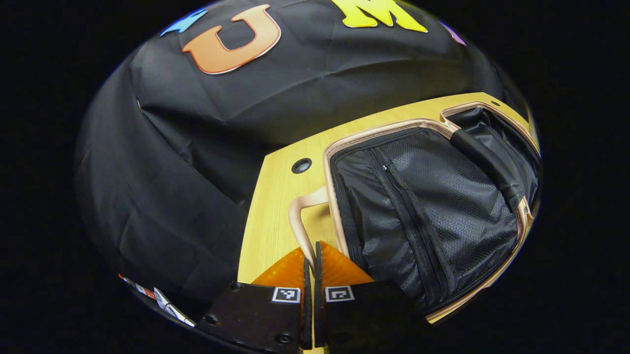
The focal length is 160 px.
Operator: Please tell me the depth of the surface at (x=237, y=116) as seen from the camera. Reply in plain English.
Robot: I'd say 388 millimeters.
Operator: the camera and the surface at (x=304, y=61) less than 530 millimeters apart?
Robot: Yes.
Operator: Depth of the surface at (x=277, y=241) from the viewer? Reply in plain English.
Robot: Somewhere near 235 millimeters.
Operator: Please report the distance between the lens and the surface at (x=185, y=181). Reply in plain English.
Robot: About 357 millimeters.
